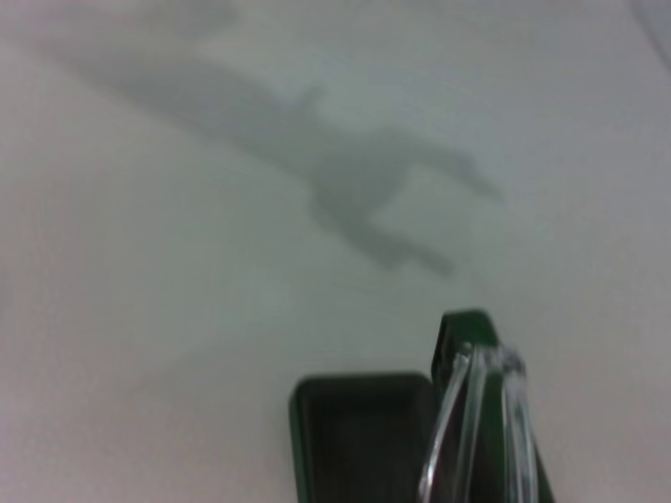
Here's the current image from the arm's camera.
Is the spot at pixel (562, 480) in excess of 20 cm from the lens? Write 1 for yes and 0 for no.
1

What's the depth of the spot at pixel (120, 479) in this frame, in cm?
I'd say 25.0 cm.

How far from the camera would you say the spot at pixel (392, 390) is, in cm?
Its depth is about 29.8 cm.

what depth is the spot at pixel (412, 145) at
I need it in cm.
Depth: 39.3 cm.

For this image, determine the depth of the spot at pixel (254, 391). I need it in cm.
Depth: 28.6 cm.

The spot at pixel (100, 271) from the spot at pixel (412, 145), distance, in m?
Roughly 0.198 m in a straight line.

